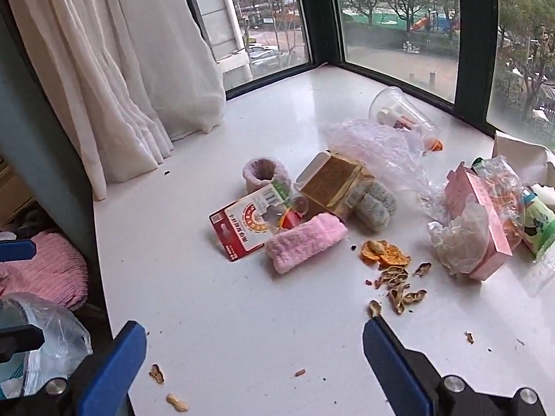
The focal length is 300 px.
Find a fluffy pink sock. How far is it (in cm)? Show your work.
Position in the image: (311, 237)
Opposite edges: (272, 258), (338, 220)
Size in the image = √((338 - 272)² + (258 - 220)²) = 76 px
Actual size ≈ 9.8 cm
Distance from the camera = focal length · actual size / size in the image = 300 · 9.8 / 76 = 38.7 cm
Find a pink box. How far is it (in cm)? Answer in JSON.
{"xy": [463, 184], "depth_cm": 33.0}
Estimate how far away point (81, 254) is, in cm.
71.5
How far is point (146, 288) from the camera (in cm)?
41.5
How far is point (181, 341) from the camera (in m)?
0.351
